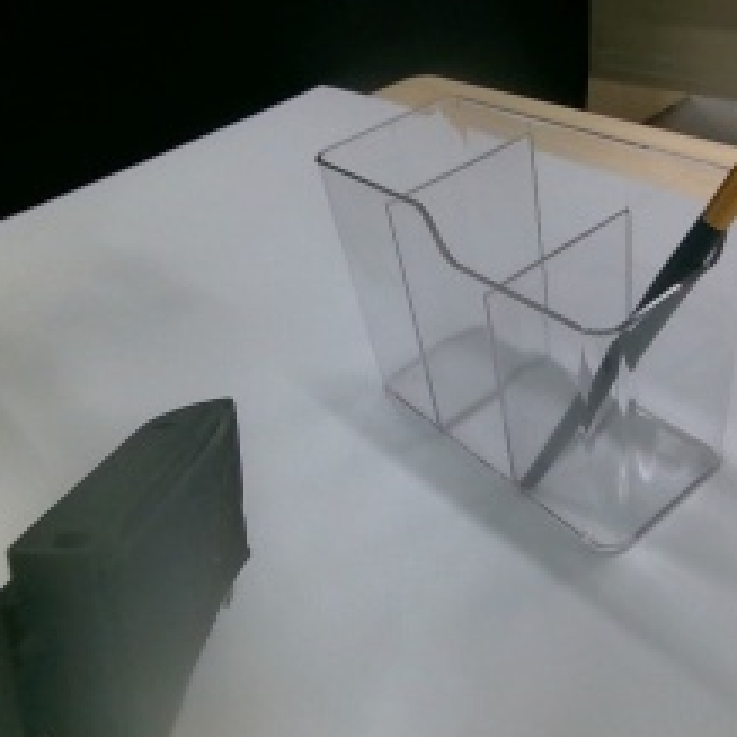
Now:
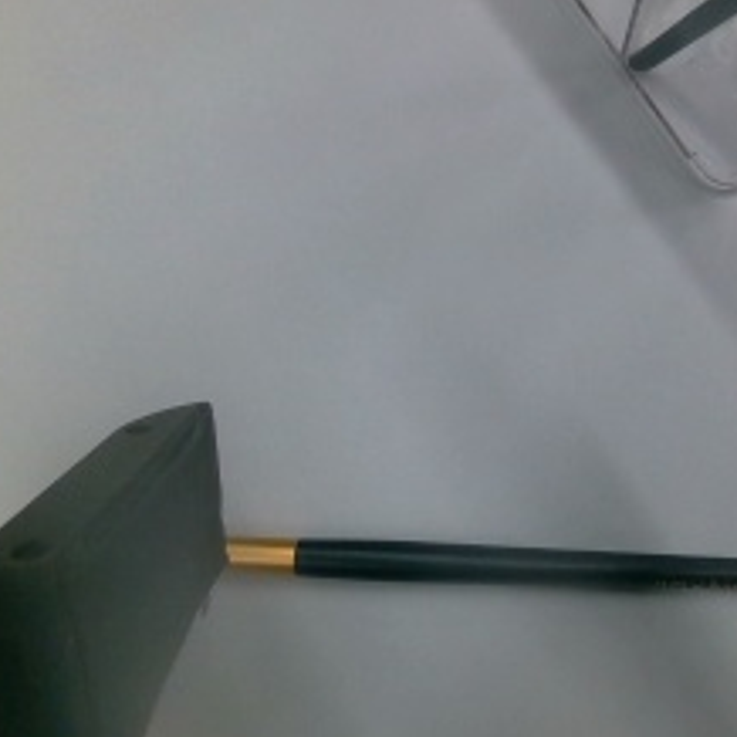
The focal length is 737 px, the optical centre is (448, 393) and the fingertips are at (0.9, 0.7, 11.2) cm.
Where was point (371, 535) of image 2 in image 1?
out of view
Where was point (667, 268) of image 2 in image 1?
[591, 618]
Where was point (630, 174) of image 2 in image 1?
[543, 558]
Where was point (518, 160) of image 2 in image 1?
[459, 569]
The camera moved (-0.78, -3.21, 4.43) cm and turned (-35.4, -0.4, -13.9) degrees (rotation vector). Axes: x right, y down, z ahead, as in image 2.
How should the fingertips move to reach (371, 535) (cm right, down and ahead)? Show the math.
In image 1: out of view, so can't triangulate
Estimated depth ≈ 15.4 cm
Right of the camera = (x - centre x) × depth / focal length = (371 - 448) × 15.4 / 737 = -1.6 cm
Down from the camera = (y - centre y) × depth / focal length = (535 - 393) × 15.4 / 737 = 3.0 cm
From the fingertips = (right, down, depth) - fingertips = (-1.6, 3.0, 15.4) - (0.9, 0.7, 11.2) = (-2.5, 2.3, 4.2) cm
Would the fingertips close on that exact spot? no
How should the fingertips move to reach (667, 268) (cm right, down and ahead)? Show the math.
In image 1: (591, 618)
Lens distortion: small
Corrected for the turn = (591, 618) rotated by (35.4, 0.4, 13.9) degrees = (594, 182)
Parallax in y = 182 - 268 = -86 px
Pixels from centre = 182 - 393 = -211 px
Depth = (focal length × move down - pixels from centre × move ahead) / parallax = (737 × (-3.21) - (-211) × 4.43) / (-86) = (-2365.77 - (-934.73)) / (-86) = -1431.04 / (-86) = 16.6 cm
Right of the camera = (x - centre x) × depth / focal length = (667 - 448) × 16.6 / 737 = 4.9 cm
Down from the camera = (y - centre y) × depth / focal length = (268 - 393) × 16.6 / 737 = -2.8 cm
From the fingertips = (right, down, depth) - fingertips = (4.9, -2.8, 16.6) - (0.9, 0.7, 11.2) = (4.0, -3.5, 5.4) cm
Would the fingertips close on that exact spot? no
